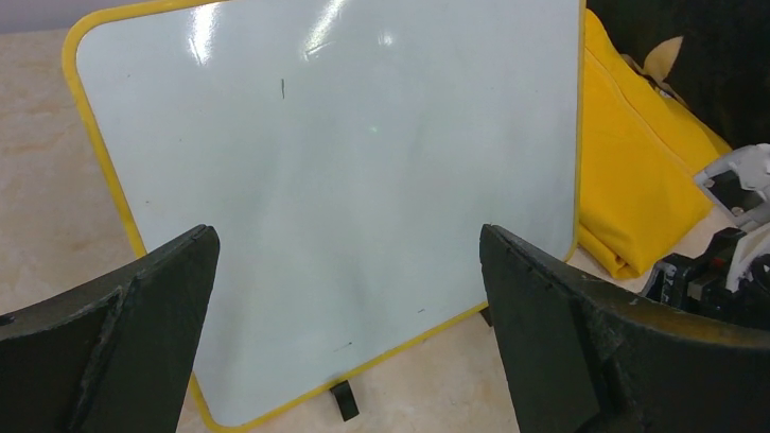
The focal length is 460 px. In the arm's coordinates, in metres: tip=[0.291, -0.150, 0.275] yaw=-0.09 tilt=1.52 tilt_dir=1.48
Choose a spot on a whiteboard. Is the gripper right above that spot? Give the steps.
Whiteboard: pixel (334, 117)
Spot straight below the gripper: (314, 399)
Gap right in the image: about -0.001 m
Gap up in the image: about 0.124 m
Image right, in the arm's axes = (cos(yaw), sin(yaw)) = (cos(-0.09), sin(-0.09)) = (0.996, -0.090)
Image up, in the arm's axes = (-sin(yaw), cos(yaw)) = (0.090, 0.996)
Move = gap right * image right + gap up * image up = -0.001 * (0.996, -0.090) + 0.124 * (0.090, 0.996) = (0.010, 0.124) m
New position = tip + move = (0.291, -0.150) + (0.010, 0.124) = (0.301, -0.026) m
Distance to move = sqrt(0.010^2 + 0.124^2) = 0.124 m
Lined up (within 0.02 m)? 0.124 >= 0.02, so no
